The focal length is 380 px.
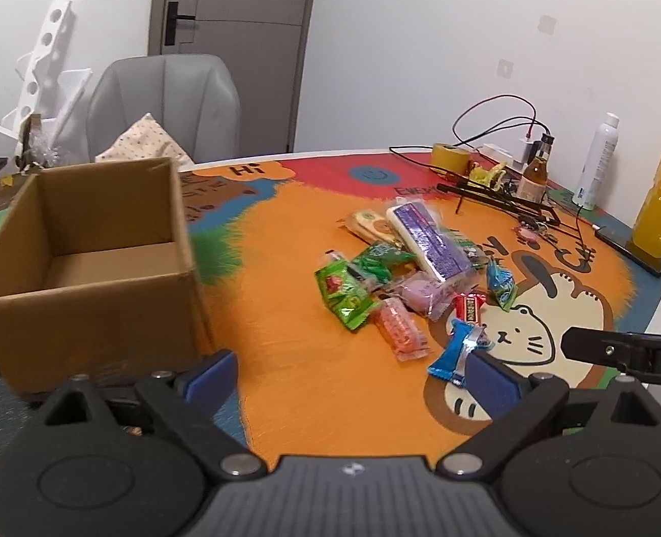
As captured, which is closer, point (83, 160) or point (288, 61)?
point (83, 160)

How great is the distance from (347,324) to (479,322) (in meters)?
0.122

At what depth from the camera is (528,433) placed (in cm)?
6.6

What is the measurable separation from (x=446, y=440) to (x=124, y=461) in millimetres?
242

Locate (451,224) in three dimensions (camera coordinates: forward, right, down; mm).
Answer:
(540, 179, -65)

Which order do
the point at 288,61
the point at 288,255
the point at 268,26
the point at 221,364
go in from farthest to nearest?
the point at 288,61, the point at 268,26, the point at 288,255, the point at 221,364

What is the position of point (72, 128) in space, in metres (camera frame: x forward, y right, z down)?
(1.509, -1.327, -0.701)

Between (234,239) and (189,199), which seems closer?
(234,239)

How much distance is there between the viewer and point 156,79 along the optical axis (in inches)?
38.97

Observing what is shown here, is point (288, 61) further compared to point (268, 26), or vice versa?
point (288, 61)

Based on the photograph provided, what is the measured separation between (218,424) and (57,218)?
0.918ft

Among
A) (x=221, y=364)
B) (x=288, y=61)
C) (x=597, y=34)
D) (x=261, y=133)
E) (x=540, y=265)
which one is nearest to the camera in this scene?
(x=221, y=364)

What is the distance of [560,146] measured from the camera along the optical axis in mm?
872

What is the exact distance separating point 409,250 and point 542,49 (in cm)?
89.4

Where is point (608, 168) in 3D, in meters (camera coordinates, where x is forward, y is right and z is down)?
(0.759, 0.713, -0.259)

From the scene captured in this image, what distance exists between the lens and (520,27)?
860mm

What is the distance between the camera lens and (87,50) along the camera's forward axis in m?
1.357

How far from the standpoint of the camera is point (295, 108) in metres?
2.166

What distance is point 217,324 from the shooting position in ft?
1.040

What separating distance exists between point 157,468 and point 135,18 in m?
2.089

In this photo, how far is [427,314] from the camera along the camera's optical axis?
0.341m

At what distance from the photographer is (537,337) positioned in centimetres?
34.9

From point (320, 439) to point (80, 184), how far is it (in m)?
0.330
